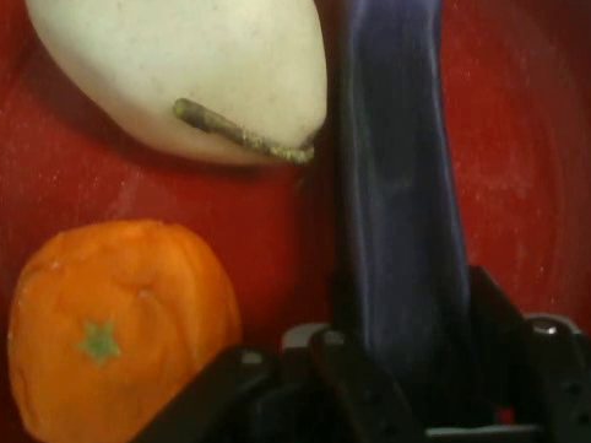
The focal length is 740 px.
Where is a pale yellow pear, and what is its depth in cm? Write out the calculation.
Location: (177, 26)
Opposite edges: (34, 28), (320, 28)
Apparent span = 320 - 34 = 286 px
Physical span ≈ 7.7 cm
Depth = focal length × physical span / apparent span = 740 × 7.7 / 286 = 19.9 cm
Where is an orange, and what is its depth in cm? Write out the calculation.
Location: (122, 334)
Opposite edges: (15, 406), (201, 240)
Apparent span = √((201 - 15)² + (406 - 240)²) = 249 px
Physical span ≈ 5.8 cm
Depth = focal length × physical span / apparent span = 740 × 5.8 / 249 = 17.2 cm
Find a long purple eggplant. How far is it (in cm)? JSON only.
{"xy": [405, 136], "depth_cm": 18.5}
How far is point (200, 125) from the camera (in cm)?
18.5
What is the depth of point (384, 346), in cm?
16.9
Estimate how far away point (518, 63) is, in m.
0.246
